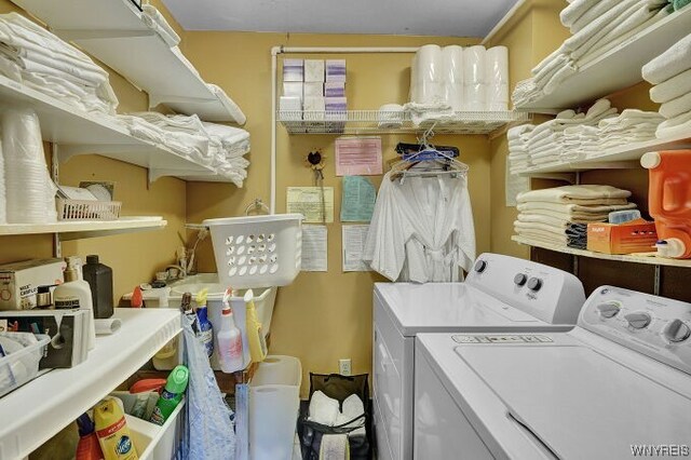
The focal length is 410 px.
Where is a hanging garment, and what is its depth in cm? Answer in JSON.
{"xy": [421, 229], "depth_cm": 223.4}
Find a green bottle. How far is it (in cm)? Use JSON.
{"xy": [171, 394], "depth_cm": 148.8}
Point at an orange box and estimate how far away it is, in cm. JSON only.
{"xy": [622, 237], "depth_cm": 129.3}
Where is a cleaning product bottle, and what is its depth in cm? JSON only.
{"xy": [76, 296], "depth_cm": 111.7}
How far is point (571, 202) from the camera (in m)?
1.52
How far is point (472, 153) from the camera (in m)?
2.50
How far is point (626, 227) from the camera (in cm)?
129.4
